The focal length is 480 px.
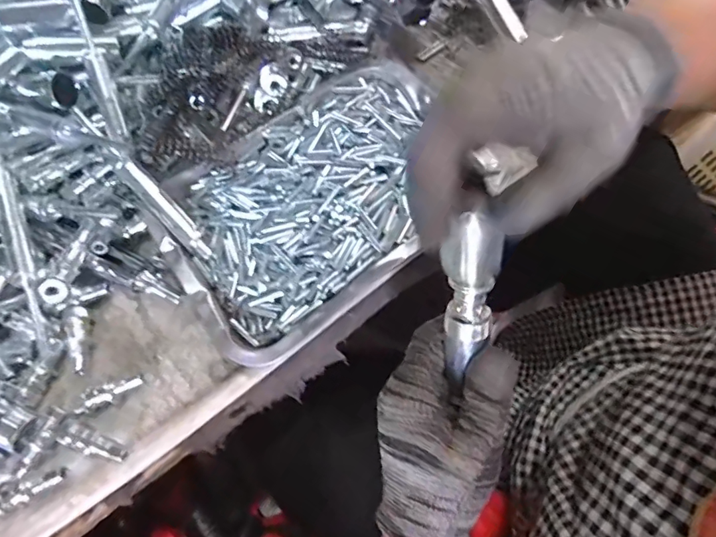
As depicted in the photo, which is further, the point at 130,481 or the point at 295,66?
the point at 295,66

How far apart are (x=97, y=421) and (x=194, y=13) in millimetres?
358

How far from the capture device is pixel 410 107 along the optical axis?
41.4cm

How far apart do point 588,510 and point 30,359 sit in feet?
1.275

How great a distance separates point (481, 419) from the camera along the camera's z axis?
0.244 meters

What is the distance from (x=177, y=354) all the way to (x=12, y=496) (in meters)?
0.138

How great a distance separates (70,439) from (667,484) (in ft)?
1.215

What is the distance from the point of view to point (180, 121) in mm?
408

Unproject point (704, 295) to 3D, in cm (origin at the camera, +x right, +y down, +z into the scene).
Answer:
(35.1, 2.7, 48.1)

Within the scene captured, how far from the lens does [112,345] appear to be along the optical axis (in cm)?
37.9

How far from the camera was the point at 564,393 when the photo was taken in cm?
42.5

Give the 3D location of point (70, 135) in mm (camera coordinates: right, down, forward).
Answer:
(-220, -102, 364)

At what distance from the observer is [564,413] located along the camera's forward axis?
0.406 meters

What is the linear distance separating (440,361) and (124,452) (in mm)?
235

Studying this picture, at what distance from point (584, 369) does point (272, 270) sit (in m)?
0.294

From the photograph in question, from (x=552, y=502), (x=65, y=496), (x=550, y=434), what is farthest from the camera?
(x=550, y=434)

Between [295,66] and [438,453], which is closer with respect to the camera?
[438,453]

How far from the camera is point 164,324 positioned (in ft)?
1.254

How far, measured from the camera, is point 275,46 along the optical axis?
1.432 ft

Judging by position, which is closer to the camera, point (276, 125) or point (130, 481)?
point (130, 481)

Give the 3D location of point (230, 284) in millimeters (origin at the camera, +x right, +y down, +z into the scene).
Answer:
(-100, 12, 371)

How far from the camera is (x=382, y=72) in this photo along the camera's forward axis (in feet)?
1.391

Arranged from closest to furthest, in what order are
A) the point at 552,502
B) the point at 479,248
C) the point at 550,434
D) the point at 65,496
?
1. the point at 479,248
2. the point at 552,502
3. the point at 65,496
4. the point at 550,434
